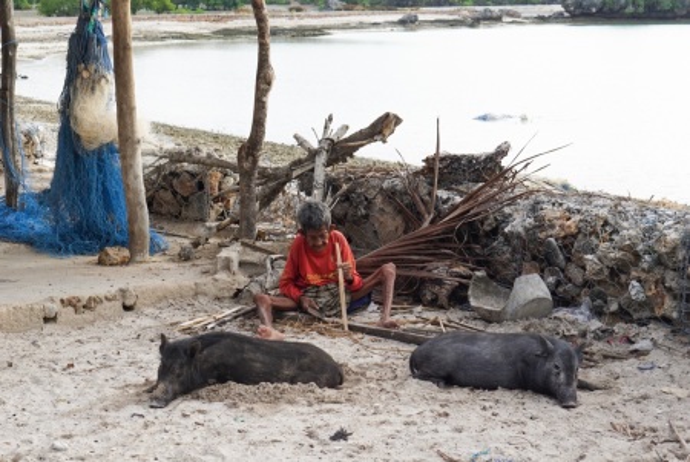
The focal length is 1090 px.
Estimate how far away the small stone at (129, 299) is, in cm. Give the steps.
Endpoints: (128, 287), (128, 311)
Real size ≈ 17.5 cm
Size in the image = 311 − 287 = 24 px
Distance from the camera = focal length × real size ÷ size in the image = 1090 × 17.5 ÷ 24 = 794.8 cm
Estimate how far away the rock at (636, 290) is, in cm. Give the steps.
Endpoints: (636, 280), (636, 301)
Real size ≈ 13.8 cm
Size in the image = 301 − 280 = 21 px
Distance from the camera = focal length × real size ÷ size in the image = 1090 × 13.8 ÷ 21 = 716.3 cm
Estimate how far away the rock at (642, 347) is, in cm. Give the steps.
Endpoints: (627, 350), (653, 344)
Real size ≈ 16.7 cm
Size in the image = √((653 − 627)² + (350 − 344)²) = 27 px
Distance from the camera = focal length × real size ÷ size in the image = 1090 × 16.7 ÷ 27 = 674.2 cm
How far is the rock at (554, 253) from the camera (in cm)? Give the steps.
Endpoints: (546, 238), (562, 269)
Real size ≈ 24.5 cm
Size in the image = √((562 − 546)² + (269 − 238)²) = 35 px
Distance from the camera = focal length × real size ÷ size in the image = 1090 × 24.5 ÷ 35 = 763.0 cm
